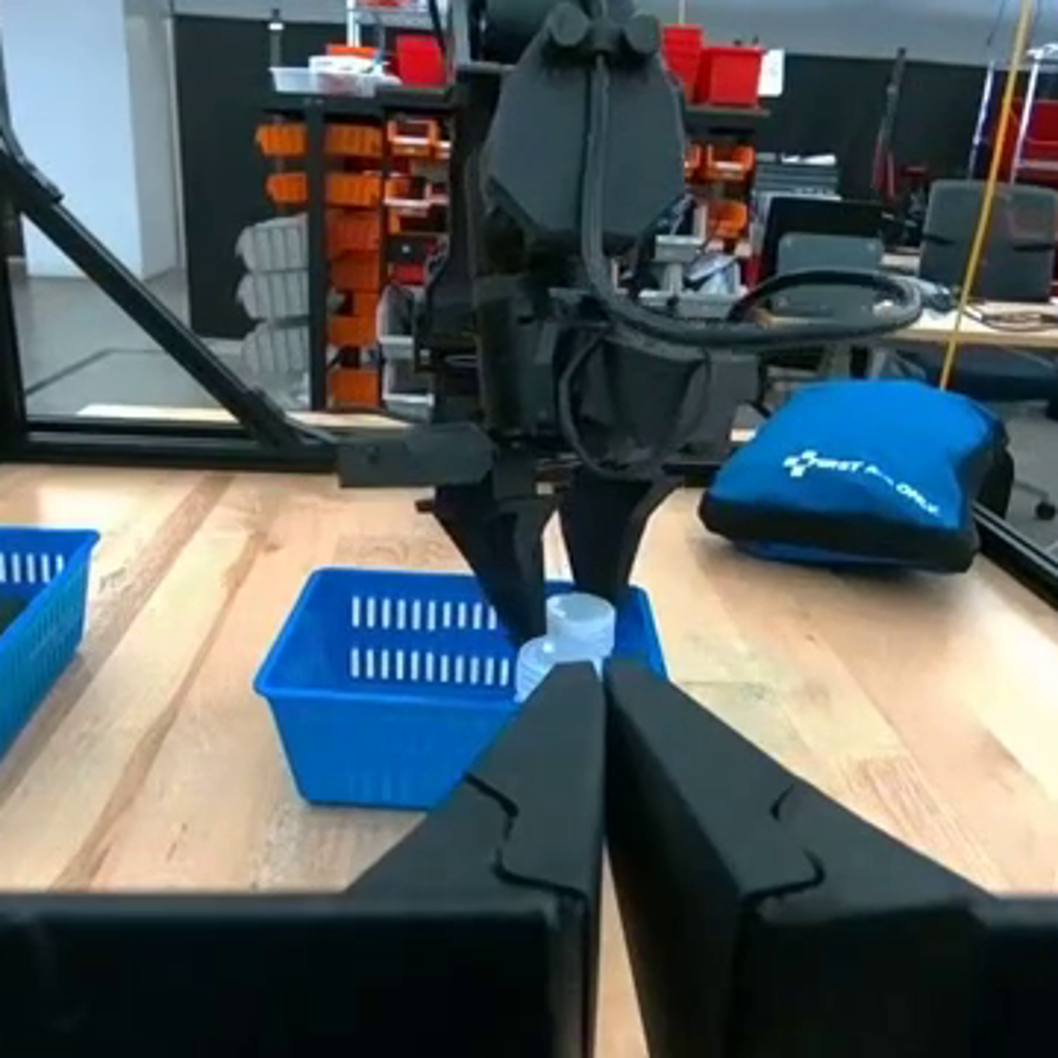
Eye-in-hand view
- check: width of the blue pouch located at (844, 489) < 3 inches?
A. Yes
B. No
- B
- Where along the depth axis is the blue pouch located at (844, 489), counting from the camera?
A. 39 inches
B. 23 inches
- B
